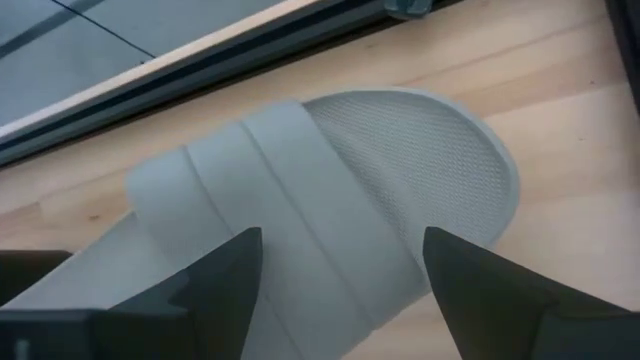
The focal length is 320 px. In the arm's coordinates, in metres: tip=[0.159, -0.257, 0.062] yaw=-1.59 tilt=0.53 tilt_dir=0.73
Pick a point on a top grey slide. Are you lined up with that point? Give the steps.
Top grey slide: at (347, 169)
Where the gripper would land: (359, 232)
Error right in the picture: about -0.006 m
Error up in the picture: about 0.025 m
Picture right, in the arm's axes = (cos(yaw), sin(yaw)) = (cos(-1.59), sin(-1.59)) = (-0.019, -1.000)
Picture up, in the arm's axes = (-sin(yaw), cos(yaw)) = (1.000, -0.019)
Move = error right * picture right + error up * picture up = -0.006 * (-0.019, -1.000) + 0.025 * (1.000, -0.019) = (0.025, 0.006) m
Goal = tip + move = (0.159, -0.257) + (0.025, 0.006) = (0.184, -0.251) m
Length of the move = sqrt(0.025^2 + 0.006^2) = 0.026 m
Lined up (within 0.02 m)? 0.026 >= 0.02, so no
